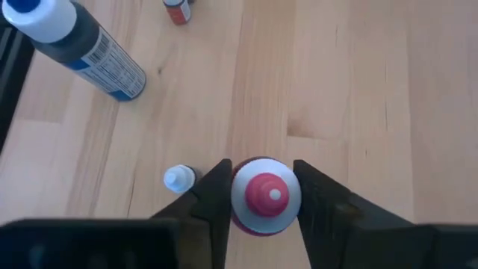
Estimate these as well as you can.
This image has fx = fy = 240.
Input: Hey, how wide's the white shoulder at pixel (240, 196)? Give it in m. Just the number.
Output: 0.025
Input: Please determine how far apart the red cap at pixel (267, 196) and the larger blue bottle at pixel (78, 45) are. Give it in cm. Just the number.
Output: 12.5
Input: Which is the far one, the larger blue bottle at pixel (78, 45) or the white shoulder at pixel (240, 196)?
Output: larger blue bottle
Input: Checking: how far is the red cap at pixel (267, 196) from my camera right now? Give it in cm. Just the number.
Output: 8.0
